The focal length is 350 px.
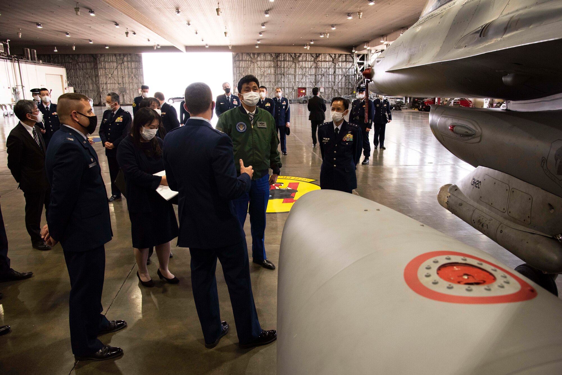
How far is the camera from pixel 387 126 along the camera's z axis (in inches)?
759

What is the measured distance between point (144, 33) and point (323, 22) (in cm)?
1568

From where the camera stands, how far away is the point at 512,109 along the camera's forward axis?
10.6 feet

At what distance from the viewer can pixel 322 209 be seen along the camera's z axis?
85.4 inches

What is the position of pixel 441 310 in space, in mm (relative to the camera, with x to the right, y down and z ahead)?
(492, 377, 1067)

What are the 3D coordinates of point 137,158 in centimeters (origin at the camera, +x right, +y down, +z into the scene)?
(-139, -28, 337)

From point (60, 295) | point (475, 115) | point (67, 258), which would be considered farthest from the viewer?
point (60, 295)

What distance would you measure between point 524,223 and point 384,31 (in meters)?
33.9

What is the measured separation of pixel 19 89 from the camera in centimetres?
2952

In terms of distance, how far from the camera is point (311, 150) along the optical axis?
38.8ft

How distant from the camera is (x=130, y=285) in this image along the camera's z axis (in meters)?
3.78

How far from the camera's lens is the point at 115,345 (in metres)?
2.86

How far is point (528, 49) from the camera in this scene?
1.76 m

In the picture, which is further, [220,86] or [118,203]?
[220,86]

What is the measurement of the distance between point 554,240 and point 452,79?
4.71 feet

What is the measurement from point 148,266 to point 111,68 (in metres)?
45.9

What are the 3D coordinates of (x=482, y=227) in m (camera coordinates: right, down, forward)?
(1.87, 0.37, 3.22)

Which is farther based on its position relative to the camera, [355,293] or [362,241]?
[362,241]

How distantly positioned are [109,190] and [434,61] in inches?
279

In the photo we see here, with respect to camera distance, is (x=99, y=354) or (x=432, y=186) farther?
(x=432, y=186)

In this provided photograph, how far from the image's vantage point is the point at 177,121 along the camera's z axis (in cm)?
802

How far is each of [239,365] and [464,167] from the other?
878 centimetres

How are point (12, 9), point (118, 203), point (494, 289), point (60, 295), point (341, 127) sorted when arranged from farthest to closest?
point (12, 9)
point (118, 203)
point (341, 127)
point (60, 295)
point (494, 289)
